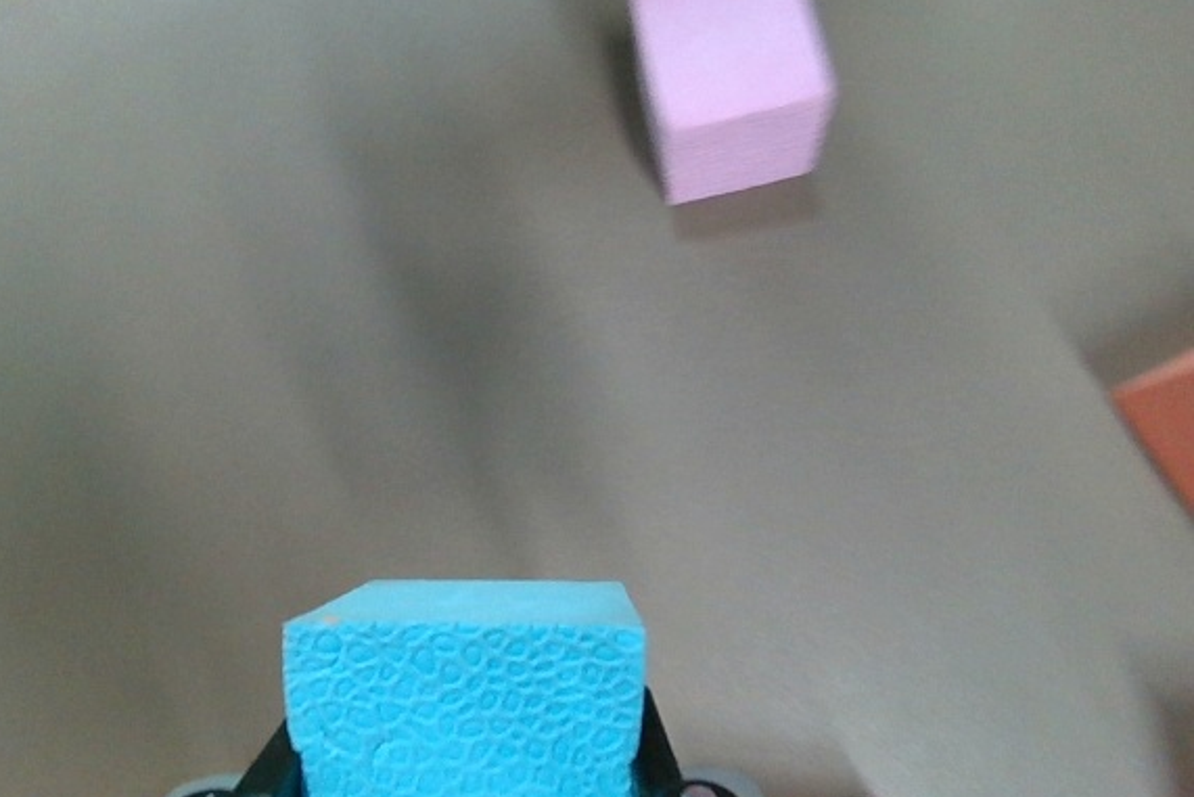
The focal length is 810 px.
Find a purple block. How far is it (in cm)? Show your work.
Pixel: (730, 49)
Edge pixels: (645, 96), (826, 53)
Apparent span = sqrt((826 - 645)^2 + (96 - 53)^2) = 186 px
Actual span ≈ 6.6 cm
Distance = focal length * actual span / apparent span = 810 * 6.6 / 186 = 28.7 cm
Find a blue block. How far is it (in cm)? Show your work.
Pixel: (467, 712)
Edge pixels: (302, 754), (634, 754)
Apparent span = 634 - 302 = 332 px
Actual span ≈ 5.3 cm
Distance = focal length * actual span / apparent span = 810 * 5.3 / 332 = 12.9 cm
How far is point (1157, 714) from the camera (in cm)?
28.7
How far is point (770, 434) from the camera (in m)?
0.328
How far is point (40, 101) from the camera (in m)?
0.425
